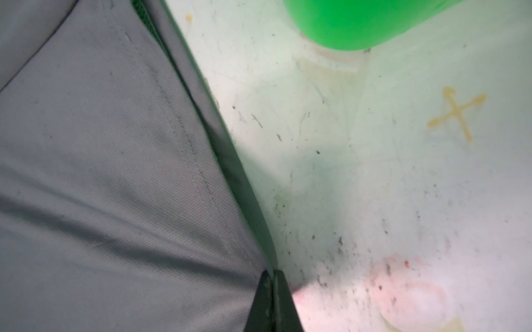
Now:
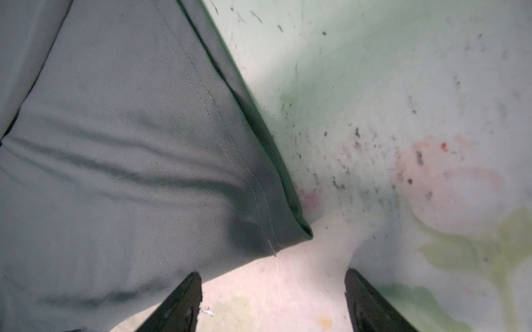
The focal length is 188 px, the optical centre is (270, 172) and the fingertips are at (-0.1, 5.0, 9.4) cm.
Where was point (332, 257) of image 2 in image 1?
out of view
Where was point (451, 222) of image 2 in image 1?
[409, 323]
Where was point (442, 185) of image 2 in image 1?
[403, 293]
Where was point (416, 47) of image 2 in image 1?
[390, 182]
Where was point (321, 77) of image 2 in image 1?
[312, 188]
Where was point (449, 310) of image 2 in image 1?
out of view
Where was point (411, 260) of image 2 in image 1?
out of view
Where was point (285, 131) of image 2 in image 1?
[277, 228]
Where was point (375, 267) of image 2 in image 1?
out of view
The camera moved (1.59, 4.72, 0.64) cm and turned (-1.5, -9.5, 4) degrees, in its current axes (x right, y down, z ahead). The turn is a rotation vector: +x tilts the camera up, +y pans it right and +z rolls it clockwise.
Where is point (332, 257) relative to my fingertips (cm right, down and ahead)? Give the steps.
Match in image 1: out of view, so can't triangulate
Depth by eye ≈ 9.9 cm
Right of the camera ≈ 3.3 cm
Down from the camera ≈ 4.2 cm
Offset = (right, down, depth) − fingertips = (3.3, 4.2, 9.9) − (-0.1, 5.0, 9.4) = (3.4, -0.8, 0.5) cm
Between the fingers? maybe
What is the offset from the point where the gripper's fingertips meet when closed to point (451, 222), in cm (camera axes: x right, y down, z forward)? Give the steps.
Match in image 1: (409, 323)
Lens distortion: small
Corrected for the turn = (409, 323) rotated by (1.5, 9.5, -4) degrees = (473, 326)
Disparity in y = 326 − 222 = 104 px
Pixels from centre = 326 − 172 = 154 px
Depth = (focal length × move down − pixels from centre × move ahead) ÷ disparity = (188 × 4.72 − 154 × 0.64) ÷ 104 = (887.36 − 98.56) ÷ 104 = 788.8 ÷ 104 = 7.6 cm
Right of the camera ≈ 7.3 cm
Down from the camera ≈ 1.8 cm
Offset = (right, down, depth) − fingertips = (7.3, 1.8, 7.6) − (-0.1, 5.0, 9.4) = (7.4, -3.2, -1.8) cm
Between the fingers? no
